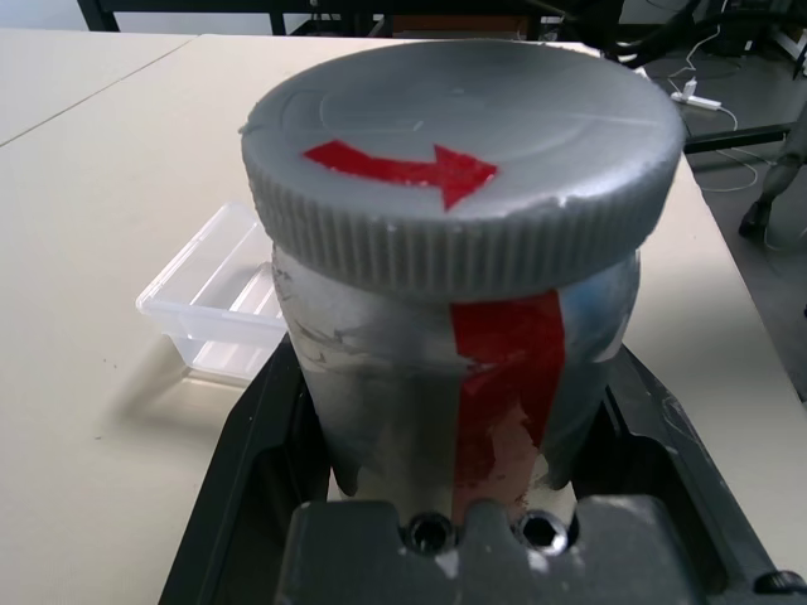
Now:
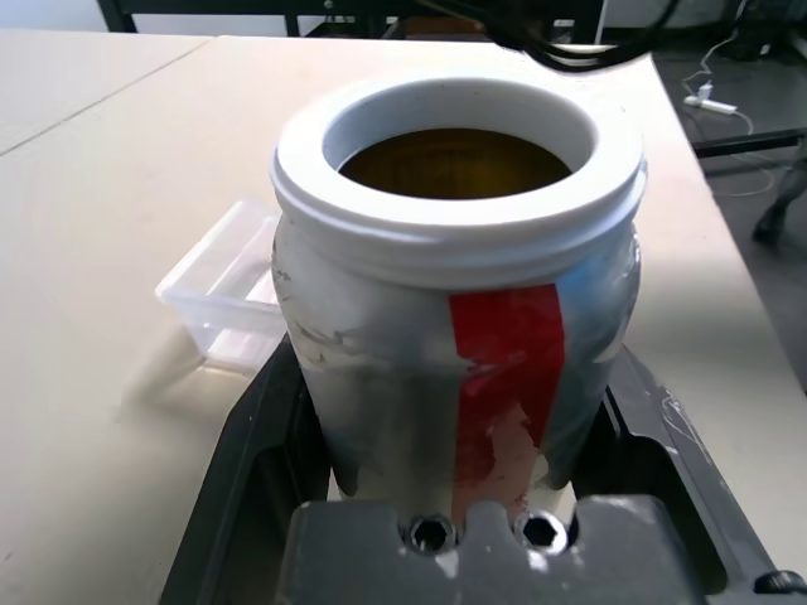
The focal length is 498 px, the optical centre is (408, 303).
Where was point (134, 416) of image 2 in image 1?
[117, 430]
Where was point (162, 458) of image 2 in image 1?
[147, 473]
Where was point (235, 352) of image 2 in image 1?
[221, 363]
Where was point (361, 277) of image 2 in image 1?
moved
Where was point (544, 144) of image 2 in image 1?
moved
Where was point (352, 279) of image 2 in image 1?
moved
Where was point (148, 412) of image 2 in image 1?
[132, 426]
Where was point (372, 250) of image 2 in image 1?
moved
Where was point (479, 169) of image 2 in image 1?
moved
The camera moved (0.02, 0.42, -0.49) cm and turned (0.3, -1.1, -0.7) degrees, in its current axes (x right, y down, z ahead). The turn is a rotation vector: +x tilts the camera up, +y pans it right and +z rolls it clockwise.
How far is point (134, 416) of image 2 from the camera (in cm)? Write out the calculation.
Same point in image 1: (117, 430)
Lens distortion: small
With the camera's turn undone = (117, 430) rotated by (-0.3, 1.1, 0.7) degrees = (128, 428)
Parallax in y = 428 - 416 = 12 px
Pixels from centre = 428 - 303 = 125 px
Depth = (focal length * move down - pixels from centre * move ahead) / parallax = (498 * 0.42 - 125 * (-0.49)) / 12 = (209.16 - (-61.25)) / 12 = 270.41 / 12 = 22.5 cm
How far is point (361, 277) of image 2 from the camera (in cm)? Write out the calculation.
Same point in image 1: it moved, so can't triangulate
Depth by eye: about 6.5 cm
